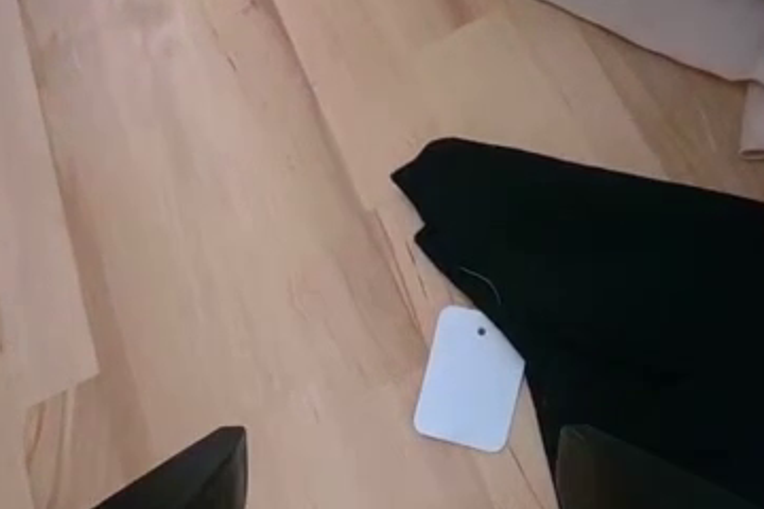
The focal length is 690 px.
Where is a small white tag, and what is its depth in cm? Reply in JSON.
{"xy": [472, 380], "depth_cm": 26.3}
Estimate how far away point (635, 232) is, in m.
0.258
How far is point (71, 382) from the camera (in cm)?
31.9
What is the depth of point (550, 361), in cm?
25.5
